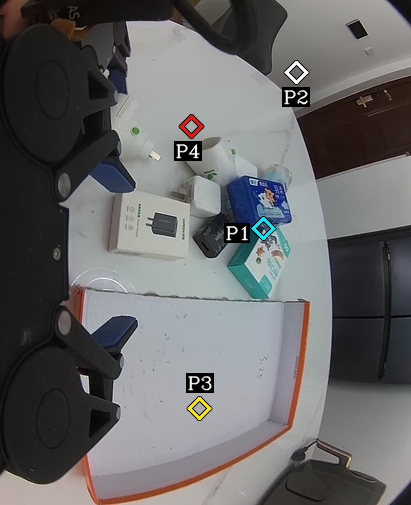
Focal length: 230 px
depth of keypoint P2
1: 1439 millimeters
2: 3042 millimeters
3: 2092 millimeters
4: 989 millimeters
1
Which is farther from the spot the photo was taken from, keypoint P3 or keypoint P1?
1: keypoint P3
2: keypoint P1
2
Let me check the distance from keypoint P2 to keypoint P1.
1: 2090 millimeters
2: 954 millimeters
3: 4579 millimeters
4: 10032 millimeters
1
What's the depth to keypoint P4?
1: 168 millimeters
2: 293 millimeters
2
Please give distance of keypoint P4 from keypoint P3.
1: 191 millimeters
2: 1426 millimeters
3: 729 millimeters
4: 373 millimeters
4
